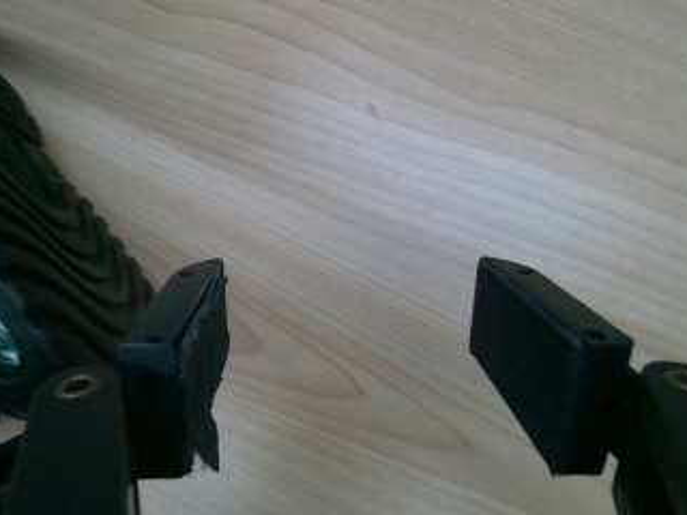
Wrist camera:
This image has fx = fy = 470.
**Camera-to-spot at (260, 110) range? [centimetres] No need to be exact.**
Approx. 19 cm.

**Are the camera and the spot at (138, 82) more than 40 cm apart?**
No.

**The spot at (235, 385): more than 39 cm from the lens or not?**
No.

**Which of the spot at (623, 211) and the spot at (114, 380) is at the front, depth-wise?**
The spot at (114, 380).

